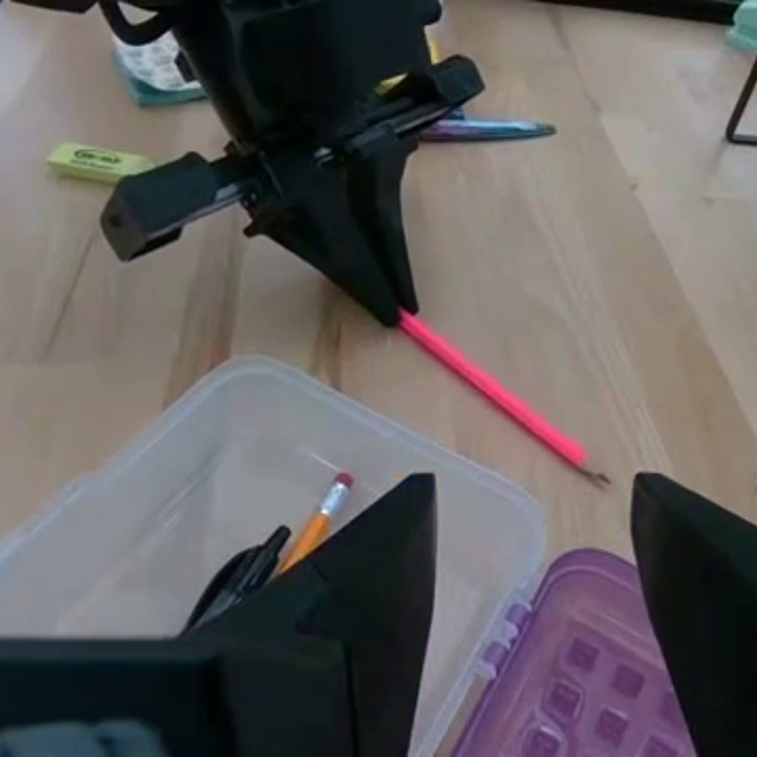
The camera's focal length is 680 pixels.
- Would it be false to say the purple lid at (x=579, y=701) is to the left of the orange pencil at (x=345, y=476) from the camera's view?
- yes
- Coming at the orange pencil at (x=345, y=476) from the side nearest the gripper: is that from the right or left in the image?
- right
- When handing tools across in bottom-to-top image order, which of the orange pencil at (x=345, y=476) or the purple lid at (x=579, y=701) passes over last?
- the orange pencil
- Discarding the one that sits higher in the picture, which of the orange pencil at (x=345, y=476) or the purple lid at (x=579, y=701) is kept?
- the purple lid
